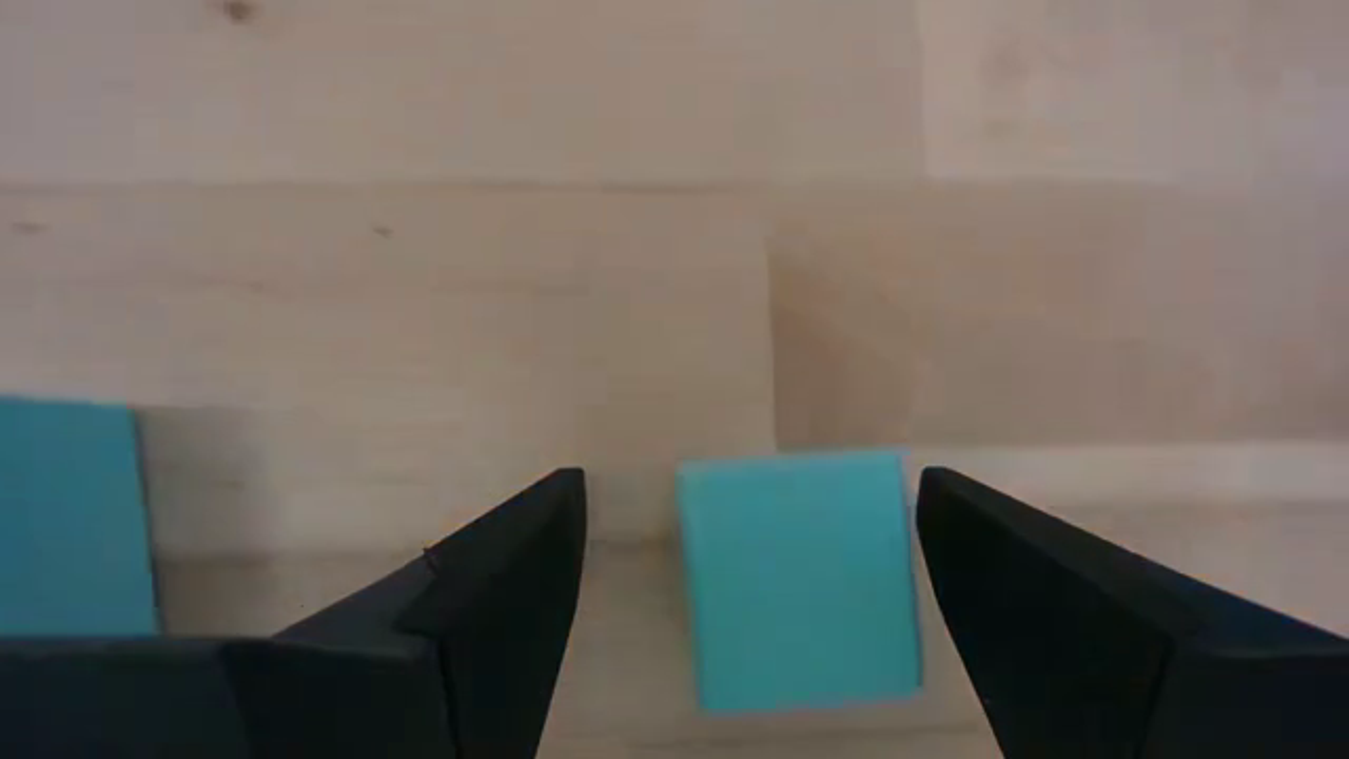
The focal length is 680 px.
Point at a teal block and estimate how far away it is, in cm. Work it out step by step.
Pixel: (802, 580)
Opposite edges: (790, 453), (813, 709)
Apparent size = sqrt((813 - 790)**2 + (709 - 453)**2) = 257 px
Actual size ~ 3.7 cm
Depth = focal length * actual size / apparent size = 680 * 3.7 / 257 = 9.8 cm
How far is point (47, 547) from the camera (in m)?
0.099
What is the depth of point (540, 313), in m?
0.133
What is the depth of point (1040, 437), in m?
0.143
